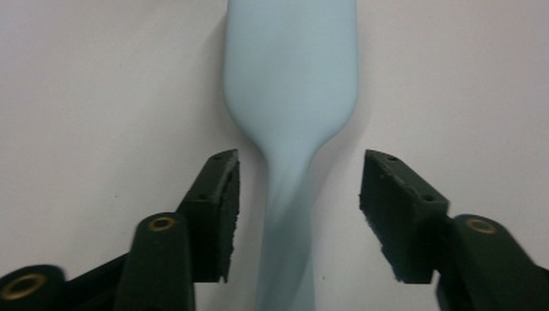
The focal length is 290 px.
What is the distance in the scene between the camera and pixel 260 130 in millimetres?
142

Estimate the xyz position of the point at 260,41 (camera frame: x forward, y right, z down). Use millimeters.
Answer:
(141, -7, -55)

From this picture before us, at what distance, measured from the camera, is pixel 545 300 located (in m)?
0.047

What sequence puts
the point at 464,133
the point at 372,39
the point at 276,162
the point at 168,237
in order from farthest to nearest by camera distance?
the point at 372,39, the point at 464,133, the point at 276,162, the point at 168,237

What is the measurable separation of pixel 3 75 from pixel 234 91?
6.77 inches

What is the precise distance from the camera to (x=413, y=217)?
71 millimetres

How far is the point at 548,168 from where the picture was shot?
17.3 cm

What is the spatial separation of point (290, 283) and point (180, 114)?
0.126 meters

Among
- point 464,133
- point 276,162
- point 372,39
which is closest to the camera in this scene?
point 276,162

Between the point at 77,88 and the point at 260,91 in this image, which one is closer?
the point at 260,91

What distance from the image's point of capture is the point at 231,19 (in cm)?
14.7

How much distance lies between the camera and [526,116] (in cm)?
18.3

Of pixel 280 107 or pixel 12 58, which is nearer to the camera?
pixel 280 107

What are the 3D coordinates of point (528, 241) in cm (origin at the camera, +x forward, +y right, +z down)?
(16.2, 14.1, 4.8)

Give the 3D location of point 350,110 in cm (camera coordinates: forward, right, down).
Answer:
(14.4, 3.8, -2.2)

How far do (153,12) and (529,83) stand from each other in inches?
10.25

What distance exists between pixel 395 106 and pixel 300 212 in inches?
4.31

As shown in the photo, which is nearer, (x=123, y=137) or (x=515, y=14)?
(x=123, y=137)

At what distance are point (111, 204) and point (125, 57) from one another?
3.93 inches

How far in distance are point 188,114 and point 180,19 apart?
74mm

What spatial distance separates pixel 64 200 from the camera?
17.2 centimetres

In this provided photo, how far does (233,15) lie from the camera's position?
147mm

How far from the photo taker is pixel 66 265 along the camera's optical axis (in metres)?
0.161
